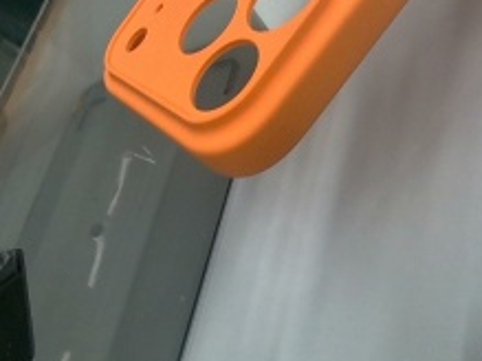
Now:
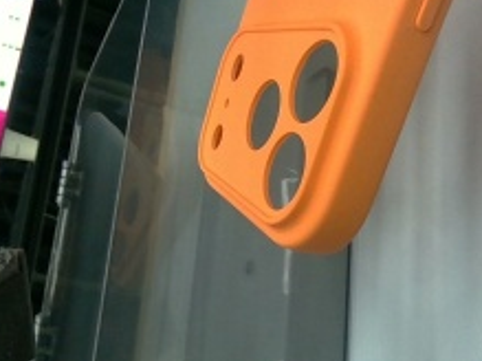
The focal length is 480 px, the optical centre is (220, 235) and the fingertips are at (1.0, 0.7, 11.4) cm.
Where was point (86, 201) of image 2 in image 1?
out of view
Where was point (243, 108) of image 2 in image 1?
[181, 15]
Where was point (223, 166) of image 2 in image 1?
[138, 68]
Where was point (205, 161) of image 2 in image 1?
[113, 63]
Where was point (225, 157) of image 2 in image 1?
[143, 59]
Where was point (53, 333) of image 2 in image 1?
out of view
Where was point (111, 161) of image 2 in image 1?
out of view
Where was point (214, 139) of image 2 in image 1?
[131, 42]
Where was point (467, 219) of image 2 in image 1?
[335, 219]
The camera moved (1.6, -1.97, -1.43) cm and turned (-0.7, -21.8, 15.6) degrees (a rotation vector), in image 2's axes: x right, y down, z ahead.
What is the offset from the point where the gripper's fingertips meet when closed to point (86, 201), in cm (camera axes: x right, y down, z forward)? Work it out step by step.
Same point in image 1: out of view, so can't triangulate
Depth by eye ~ 32.2 cm
Right of the camera = (x - centre x) * depth / focal length = (86 - 220) * 32.2 / 480 = -9.0 cm
Down from the camera = (y - centre y) * depth / focal length = (201 - 235) * 32.2 / 480 = -2.3 cm
Offset = (right, down, depth) - fingertips = (-9.0, -2.3, 32.2) - (1.0, 0.7, 11.4) = (-10.0, -3.0, 20.8) cm
Would the fingertips close on that exact spot? no
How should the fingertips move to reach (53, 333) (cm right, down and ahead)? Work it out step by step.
Same point in image 1: out of view, so can't triangulate
Depth by eye ~ 30.0 cm
Right of the camera = (x - centre x) * depth / focal length = (53 - 220) * 30.0 / 480 = -10.4 cm
Down from the camera = (y - centre y) * depth / focal length = (333 - 235) * 30.0 / 480 = 6.1 cm
Offset = (right, down, depth) - fingertips = (-10.4, 6.1, 30.0) - (1.0, 0.7, 11.4) = (-11.4, 5.4, 18.6) cm
Would the fingertips close on that exact spot? no
